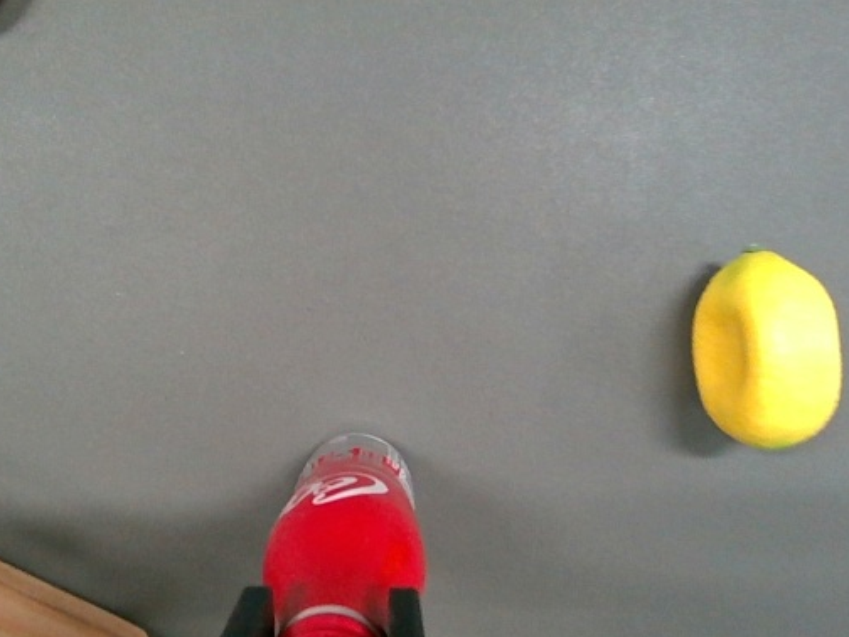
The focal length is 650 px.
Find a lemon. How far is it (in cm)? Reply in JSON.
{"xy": [767, 334], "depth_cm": 26.3}
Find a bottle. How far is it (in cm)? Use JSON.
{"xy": [344, 545], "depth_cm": 18.5}
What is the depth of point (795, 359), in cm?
26.0
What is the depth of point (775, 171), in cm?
29.8
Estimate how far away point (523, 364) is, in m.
0.310
